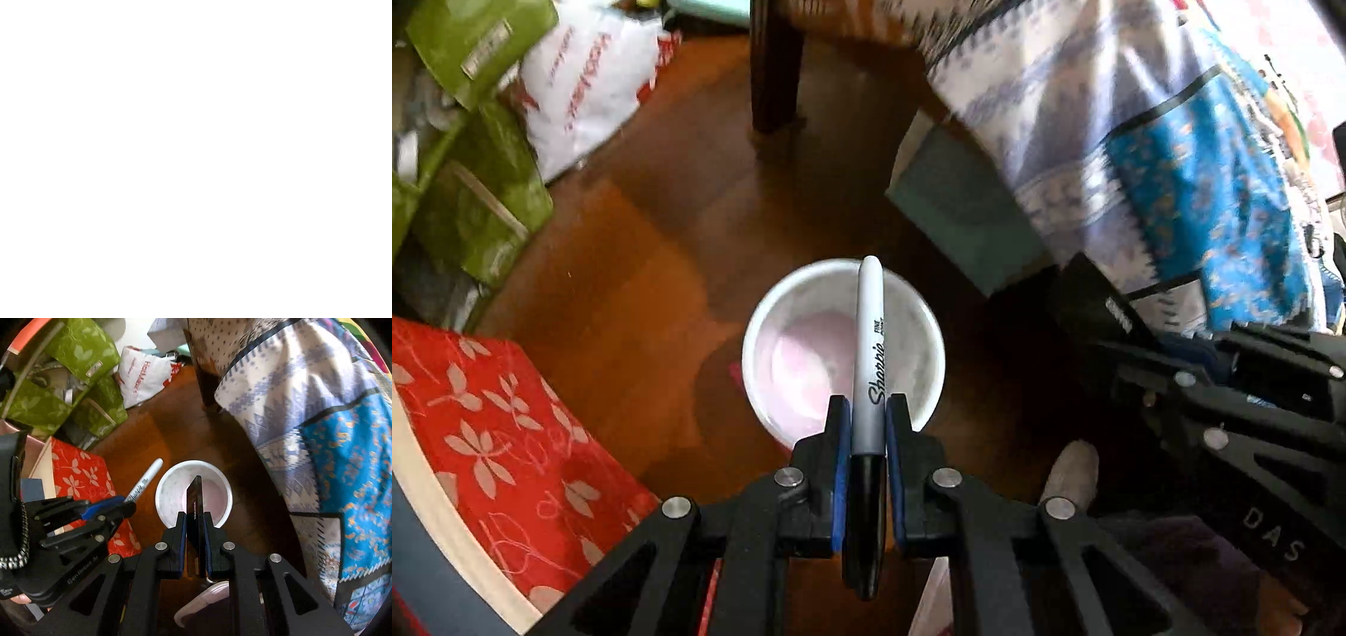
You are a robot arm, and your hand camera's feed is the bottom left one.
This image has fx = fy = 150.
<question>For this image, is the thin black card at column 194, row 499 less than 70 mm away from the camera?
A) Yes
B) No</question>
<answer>B) No</answer>
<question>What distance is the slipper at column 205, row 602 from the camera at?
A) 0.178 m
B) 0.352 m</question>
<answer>B) 0.352 m</answer>
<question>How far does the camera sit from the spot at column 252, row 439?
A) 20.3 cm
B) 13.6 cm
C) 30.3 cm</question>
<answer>A) 20.3 cm</answer>
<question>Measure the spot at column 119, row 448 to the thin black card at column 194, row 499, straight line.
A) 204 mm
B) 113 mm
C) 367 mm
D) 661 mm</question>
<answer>D) 661 mm</answer>
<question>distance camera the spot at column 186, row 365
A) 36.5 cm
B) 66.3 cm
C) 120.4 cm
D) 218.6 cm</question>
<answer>B) 66.3 cm</answer>
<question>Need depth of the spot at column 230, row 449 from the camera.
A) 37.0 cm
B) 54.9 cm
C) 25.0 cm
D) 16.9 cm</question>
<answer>B) 54.9 cm</answer>
